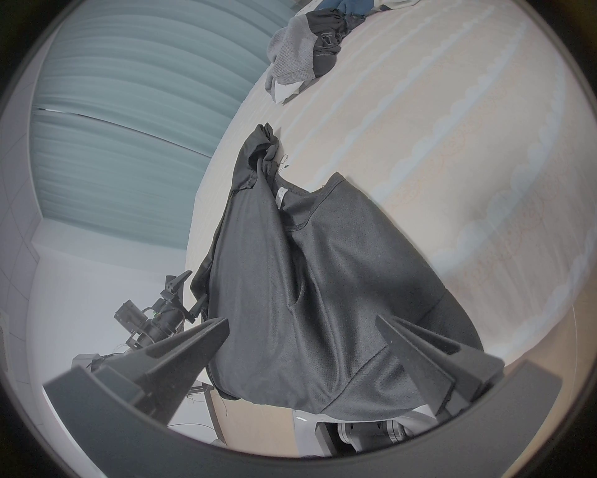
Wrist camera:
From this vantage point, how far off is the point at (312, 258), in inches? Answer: about 6.0 inches
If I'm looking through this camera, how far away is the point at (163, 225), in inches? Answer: about 70.4 inches
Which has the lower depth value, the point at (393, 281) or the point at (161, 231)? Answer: the point at (393, 281)
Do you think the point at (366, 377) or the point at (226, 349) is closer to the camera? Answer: the point at (366, 377)
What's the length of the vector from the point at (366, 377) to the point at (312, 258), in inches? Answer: about 4.4 inches
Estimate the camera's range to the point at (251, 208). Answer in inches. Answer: about 11.5 inches
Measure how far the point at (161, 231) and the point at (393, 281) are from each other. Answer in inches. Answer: about 104.1 inches
